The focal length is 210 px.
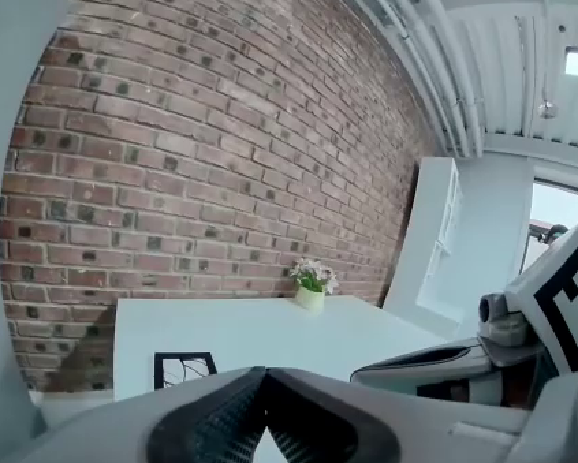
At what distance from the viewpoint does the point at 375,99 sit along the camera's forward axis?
112.1 centimetres

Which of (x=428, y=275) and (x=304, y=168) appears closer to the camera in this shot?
(x=304, y=168)

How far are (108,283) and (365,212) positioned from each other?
1.246 m

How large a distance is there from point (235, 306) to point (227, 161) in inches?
18.63

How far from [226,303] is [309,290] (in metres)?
0.337

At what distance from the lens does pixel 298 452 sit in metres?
0.059

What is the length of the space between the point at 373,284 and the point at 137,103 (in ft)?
5.385

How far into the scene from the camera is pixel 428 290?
5.005ft

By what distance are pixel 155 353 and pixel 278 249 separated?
0.592 m

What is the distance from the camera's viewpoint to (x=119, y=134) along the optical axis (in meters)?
0.419

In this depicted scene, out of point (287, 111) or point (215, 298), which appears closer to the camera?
point (215, 298)

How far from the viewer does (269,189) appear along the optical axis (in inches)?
29.55

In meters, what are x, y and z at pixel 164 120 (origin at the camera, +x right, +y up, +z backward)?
(-0.328, 0.320, -0.489)

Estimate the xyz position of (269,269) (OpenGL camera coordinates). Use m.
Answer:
(-0.075, -0.152, -0.808)

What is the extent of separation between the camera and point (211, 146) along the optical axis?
23.25 inches

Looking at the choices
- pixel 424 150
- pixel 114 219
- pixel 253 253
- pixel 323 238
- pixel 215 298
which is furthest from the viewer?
pixel 424 150

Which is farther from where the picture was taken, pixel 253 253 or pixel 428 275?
pixel 428 275

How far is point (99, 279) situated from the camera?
1.363 ft

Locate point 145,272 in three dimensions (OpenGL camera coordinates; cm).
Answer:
(-41.5, -10.7, -50.4)

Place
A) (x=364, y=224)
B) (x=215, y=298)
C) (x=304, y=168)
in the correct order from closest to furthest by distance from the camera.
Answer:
(x=215, y=298) < (x=304, y=168) < (x=364, y=224)

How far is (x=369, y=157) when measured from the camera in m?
1.149

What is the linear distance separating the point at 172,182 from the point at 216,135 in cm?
19.7

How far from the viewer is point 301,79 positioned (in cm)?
76.7
